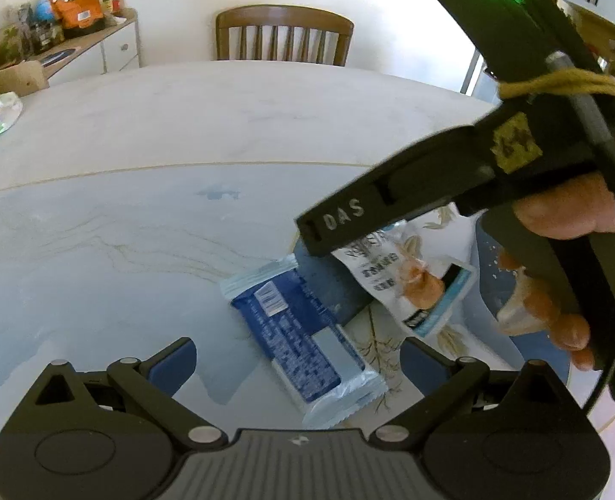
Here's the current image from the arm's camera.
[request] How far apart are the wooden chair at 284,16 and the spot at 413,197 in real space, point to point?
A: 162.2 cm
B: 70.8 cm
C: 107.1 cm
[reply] C: 107.1 cm
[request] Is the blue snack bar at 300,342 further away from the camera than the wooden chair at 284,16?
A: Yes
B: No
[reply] B: No
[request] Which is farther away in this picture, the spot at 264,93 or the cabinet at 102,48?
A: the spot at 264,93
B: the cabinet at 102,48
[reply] B: the cabinet at 102,48
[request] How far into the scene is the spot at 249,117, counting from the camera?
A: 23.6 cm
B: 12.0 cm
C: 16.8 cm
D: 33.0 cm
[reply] D: 33.0 cm
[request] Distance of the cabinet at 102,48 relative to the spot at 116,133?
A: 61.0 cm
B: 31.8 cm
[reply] A: 61.0 cm
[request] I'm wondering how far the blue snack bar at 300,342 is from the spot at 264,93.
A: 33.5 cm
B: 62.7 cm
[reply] A: 33.5 cm
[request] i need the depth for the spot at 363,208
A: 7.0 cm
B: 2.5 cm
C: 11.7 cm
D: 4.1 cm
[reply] C: 11.7 cm
